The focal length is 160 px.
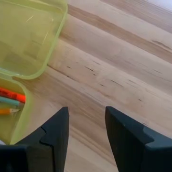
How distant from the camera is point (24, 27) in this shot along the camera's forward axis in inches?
9.47

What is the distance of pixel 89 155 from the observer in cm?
21.1

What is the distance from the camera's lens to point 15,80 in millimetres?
226

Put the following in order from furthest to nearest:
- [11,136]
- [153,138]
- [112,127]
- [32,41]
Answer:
1. [32,41]
2. [11,136]
3. [112,127]
4. [153,138]

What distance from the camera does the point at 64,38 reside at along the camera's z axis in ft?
0.783

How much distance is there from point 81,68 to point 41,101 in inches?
2.99

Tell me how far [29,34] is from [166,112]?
234 millimetres

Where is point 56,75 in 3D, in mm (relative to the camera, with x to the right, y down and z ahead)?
(-43, -16, 229)

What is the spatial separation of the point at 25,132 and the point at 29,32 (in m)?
0.153

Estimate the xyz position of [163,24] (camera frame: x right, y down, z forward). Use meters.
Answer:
(0.119, -0.096, 0.246)

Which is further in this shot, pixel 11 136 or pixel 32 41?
pixel 32 41

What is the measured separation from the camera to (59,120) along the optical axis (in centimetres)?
8.0

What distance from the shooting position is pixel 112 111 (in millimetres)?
99

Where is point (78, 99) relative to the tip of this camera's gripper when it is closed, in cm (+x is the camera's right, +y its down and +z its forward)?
(-1.4, 0.1, 11.4)

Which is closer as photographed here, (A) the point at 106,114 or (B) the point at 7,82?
(A) the point at 106,114

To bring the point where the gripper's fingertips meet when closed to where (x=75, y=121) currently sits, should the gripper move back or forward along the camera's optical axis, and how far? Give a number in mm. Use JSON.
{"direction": "forward", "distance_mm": 108}

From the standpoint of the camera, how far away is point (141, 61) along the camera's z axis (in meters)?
0.235

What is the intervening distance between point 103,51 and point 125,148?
182 mm

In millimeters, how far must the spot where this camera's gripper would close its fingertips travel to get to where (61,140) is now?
40

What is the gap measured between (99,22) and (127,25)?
0.045 meters

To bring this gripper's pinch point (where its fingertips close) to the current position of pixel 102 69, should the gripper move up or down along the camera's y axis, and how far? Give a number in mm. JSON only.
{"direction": "up", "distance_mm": 43}

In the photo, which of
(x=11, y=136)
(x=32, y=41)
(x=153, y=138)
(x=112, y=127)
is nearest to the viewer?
(x=153, y=138)

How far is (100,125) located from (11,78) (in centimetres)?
14.9

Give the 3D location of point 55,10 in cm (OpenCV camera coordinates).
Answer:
(-4.9, -12.3, 24.7)

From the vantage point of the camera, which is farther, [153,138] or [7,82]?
[7,82]

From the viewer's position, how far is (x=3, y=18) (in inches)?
9.55

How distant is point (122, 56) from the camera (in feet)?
0.774
